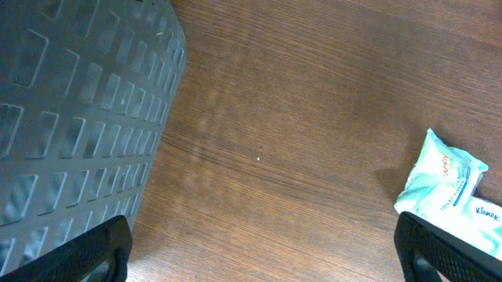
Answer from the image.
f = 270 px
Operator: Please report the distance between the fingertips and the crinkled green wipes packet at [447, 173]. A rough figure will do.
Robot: 295 mm
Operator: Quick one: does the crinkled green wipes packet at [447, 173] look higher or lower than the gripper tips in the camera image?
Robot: higher
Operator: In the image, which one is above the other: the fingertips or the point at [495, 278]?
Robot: the fingertips
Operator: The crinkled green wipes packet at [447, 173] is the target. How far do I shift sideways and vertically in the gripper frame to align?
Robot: 208 mm to the right, then 102 mm down
